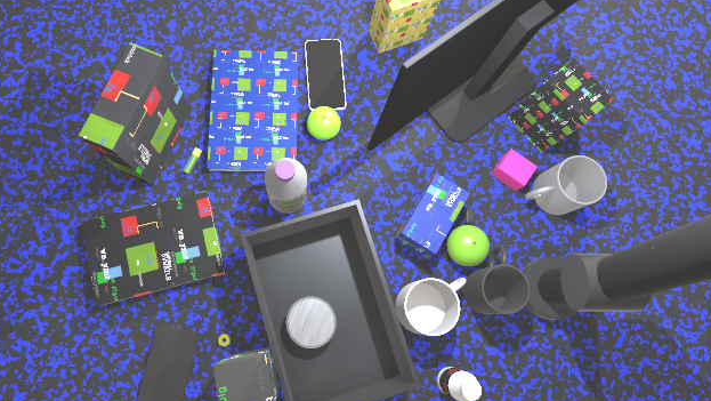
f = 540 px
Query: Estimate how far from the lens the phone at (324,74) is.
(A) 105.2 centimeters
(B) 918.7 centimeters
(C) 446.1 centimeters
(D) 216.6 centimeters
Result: (A)
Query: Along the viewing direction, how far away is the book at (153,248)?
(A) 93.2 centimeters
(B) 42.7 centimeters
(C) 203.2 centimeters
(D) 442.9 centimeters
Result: (A)
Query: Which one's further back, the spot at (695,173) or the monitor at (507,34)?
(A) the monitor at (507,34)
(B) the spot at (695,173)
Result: (B)
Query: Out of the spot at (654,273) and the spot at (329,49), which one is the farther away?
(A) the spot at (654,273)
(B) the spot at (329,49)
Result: (B)
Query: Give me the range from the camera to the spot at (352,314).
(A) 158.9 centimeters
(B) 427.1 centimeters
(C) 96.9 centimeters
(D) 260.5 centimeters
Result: (C)
